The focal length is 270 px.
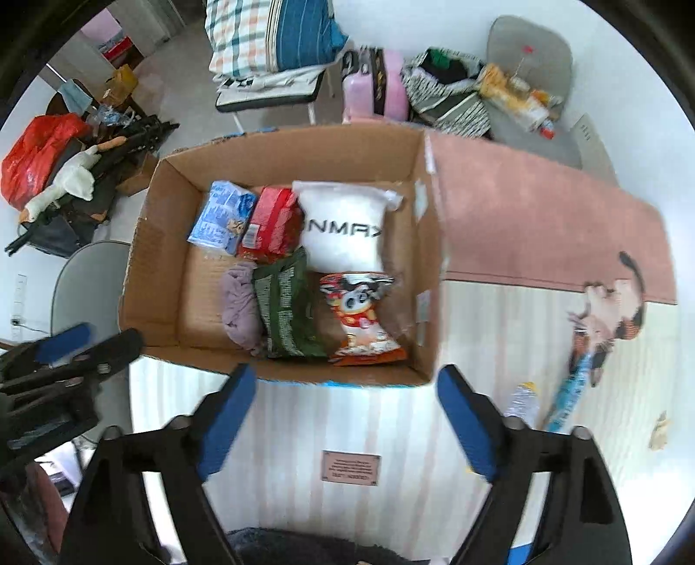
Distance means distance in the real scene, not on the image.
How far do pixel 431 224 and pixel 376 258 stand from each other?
6.7cm

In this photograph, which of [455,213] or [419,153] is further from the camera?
[455,213]

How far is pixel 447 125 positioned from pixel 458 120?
4.6cm

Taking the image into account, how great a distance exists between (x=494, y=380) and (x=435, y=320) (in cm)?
16.6

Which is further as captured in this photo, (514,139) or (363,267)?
(514,139)

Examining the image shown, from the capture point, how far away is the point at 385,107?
2.423 feet

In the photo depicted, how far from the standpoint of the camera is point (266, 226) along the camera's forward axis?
299 mm

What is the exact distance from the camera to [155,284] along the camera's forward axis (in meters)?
0.277

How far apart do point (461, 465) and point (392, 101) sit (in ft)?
3.172

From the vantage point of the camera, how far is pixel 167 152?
1.256 m

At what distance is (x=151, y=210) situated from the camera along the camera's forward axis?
258 millimetres

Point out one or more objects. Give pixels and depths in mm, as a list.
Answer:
- small bottle (521, 399): 272 mm
- cover (329, 426): 294 mm

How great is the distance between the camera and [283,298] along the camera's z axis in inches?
9.98

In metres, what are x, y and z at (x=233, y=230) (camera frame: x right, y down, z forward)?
(-0.142, -0.083, 0.313)

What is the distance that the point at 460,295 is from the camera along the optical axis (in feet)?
1.002

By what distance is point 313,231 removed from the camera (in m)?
0.262

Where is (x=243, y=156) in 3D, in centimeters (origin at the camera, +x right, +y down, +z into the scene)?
(-12.3, -16.8, 27.7)
